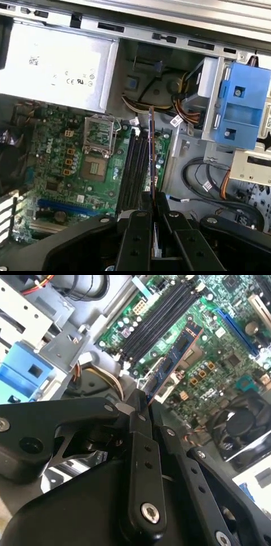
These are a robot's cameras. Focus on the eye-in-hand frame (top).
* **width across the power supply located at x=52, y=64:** 75 millimetres.
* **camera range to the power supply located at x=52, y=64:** 236 millimetres.
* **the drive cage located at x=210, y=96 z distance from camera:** 232 millimetres.
